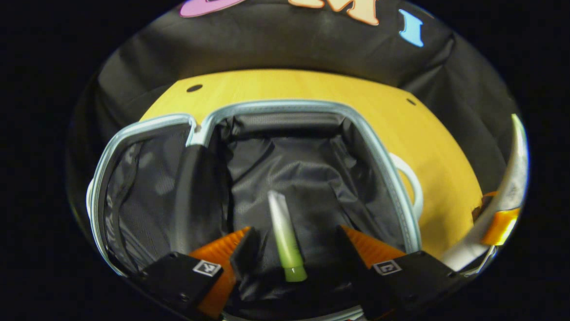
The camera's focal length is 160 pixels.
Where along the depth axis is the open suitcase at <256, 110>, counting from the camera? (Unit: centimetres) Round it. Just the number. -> 21
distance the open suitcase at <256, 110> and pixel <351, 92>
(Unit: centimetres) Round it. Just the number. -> 37
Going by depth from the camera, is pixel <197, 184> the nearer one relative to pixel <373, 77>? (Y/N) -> Y
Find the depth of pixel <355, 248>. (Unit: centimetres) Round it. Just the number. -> 9
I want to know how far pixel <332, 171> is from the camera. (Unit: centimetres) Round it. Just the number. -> 21
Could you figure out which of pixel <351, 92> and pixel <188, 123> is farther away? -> pixel <351, 92>
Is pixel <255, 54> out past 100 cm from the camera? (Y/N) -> N
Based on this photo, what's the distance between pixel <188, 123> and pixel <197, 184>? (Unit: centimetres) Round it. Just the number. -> 12
